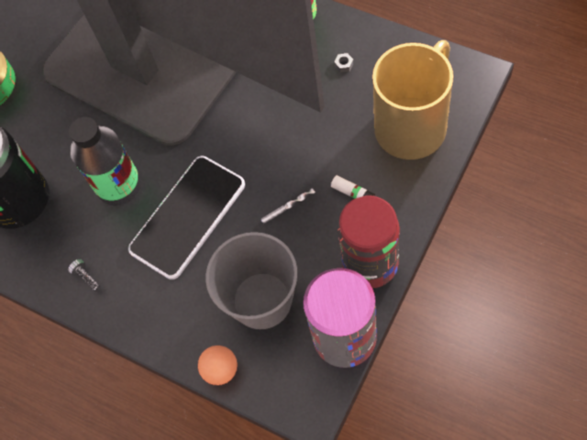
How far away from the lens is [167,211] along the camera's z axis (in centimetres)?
98.1

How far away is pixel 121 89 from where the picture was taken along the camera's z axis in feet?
3.45

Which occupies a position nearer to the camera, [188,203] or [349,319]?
[349,319]

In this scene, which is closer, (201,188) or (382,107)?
(382,107)

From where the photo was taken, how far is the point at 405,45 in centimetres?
92.1

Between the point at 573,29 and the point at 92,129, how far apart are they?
4.708ft

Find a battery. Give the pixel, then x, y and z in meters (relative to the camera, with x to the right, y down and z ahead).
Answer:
(349, 188), at (0.063, -0.035, 0.963)

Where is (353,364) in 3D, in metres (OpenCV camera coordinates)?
(0.061, 0.147, 0.884)

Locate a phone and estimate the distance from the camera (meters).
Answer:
[186, 217], 0.975 meters

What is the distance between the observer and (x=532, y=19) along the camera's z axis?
79.41 inches

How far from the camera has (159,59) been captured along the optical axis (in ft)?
3.50

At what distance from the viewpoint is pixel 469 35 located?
2017 millimetres

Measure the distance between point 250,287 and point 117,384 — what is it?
3.003 ft

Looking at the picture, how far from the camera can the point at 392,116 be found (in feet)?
3.00

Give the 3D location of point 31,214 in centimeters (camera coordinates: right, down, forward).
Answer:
(-29.8, -0.6, 98.5)

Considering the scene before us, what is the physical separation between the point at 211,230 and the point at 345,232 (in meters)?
0.20

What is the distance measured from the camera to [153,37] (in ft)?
3.54

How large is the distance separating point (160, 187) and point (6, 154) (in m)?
0.18

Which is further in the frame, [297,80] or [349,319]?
[297,80]
